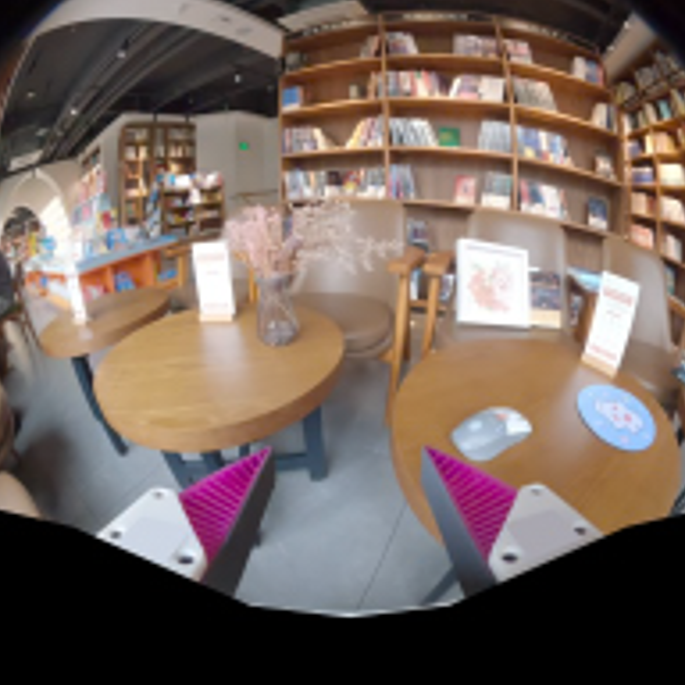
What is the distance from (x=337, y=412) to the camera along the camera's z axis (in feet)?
4.080

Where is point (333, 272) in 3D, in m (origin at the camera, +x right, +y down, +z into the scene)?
(-0.039, -0.299, 1.324)

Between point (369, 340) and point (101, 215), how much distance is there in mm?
2617

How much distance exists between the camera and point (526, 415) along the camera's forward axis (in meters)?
0.425

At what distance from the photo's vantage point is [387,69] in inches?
60.48

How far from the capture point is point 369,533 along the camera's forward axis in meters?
0.733

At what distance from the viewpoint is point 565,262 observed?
0.975 metres

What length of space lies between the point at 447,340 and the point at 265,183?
603.2cm

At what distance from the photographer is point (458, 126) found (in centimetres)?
174.2

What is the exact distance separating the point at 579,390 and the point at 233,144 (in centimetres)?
674.5

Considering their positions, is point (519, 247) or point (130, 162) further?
point (130, 162)

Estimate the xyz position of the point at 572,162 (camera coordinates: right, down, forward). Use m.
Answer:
(1.668, -1.300, 1.484)

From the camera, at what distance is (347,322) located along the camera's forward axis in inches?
40.53

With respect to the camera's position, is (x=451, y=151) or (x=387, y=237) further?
(x=451, y=151)

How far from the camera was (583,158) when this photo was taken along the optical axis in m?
1.422

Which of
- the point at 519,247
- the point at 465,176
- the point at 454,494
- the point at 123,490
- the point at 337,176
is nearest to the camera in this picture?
the point at 454,494

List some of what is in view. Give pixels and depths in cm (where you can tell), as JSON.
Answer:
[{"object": "person", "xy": [1, 276]}, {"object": "round blue disc", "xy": [615, 412]}, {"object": "tall white sign", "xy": [608, 319], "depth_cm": 49.4}, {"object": "floor", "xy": [337, 526], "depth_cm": 75.4}, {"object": "white card", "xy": [212, 280], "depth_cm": 74.0}]

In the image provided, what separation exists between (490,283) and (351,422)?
0.725 meters
